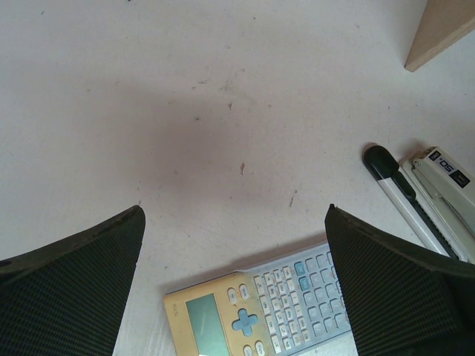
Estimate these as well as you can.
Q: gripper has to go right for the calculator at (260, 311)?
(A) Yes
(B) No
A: (A)
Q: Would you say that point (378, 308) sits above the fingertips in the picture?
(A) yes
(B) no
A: (B)
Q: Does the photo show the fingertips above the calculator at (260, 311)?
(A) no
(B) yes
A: (B)
